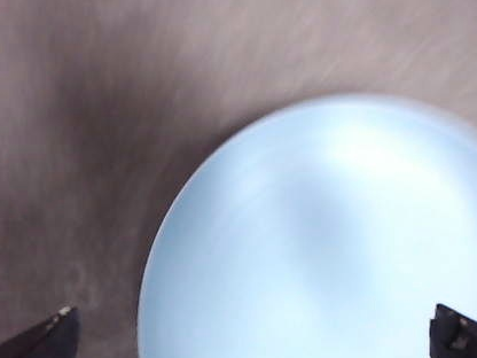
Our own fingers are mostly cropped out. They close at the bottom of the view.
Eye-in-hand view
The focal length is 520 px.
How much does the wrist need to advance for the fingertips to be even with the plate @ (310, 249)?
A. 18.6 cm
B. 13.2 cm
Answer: B. 13.2 cm
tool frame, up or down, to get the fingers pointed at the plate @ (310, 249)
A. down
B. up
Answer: A. down
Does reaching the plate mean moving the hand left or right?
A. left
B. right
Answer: B. right
